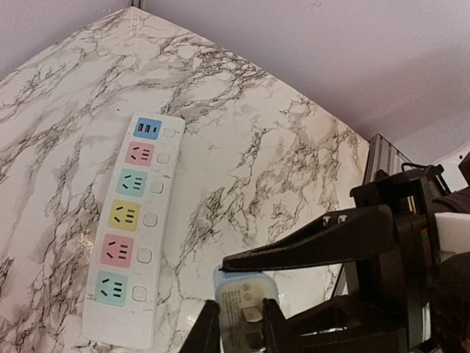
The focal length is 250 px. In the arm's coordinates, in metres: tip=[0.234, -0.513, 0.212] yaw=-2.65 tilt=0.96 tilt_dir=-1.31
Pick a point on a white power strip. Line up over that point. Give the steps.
White power strip: pixel (121, 293)
Spot straight below the gripper: (242, 311)
Gap right in the image ≈ -0.077 m
Gap up in the image ≈ 0.006 m
Image right, in the arm's axes = (cos(yaw), sin(yaw)) = (cos(-2.65), sin(-2.65)) = (-0.882, -0.472)
Image up, in the arm's axes = (-sin(yaw), cos(yaw)) = (0.472, -0.882)
Move = gap right · image right + gap up · image up = -0.077 · (-0.882, -0.472) + 0.006 · (0.472, -0.882) = (0.071, 0.031) m
New position = tip + move = (0.234, -0.513) + (0.071, 0.031) = (0.305, -0.482) m
Length of the move = √(0.071² + 0.031²) = 0.077 m
Lined up before moving (within 0.02 m)? 0.077 ≥ 0.02, so no
